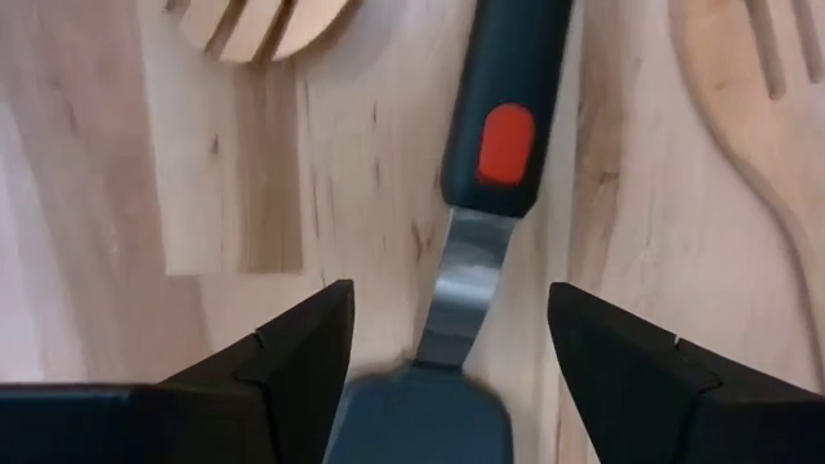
the pale wooden utensil at pixel (749,40) sideways correction: 9.0 cm to the right
the pale wooden utensil at pixel (749,40) offset above or below gripper aim (wrist camera): 6.8 cm up
the pale wooden utensil at pixel (749,40) along-axis offset from the jaw tips: 4.1 cm
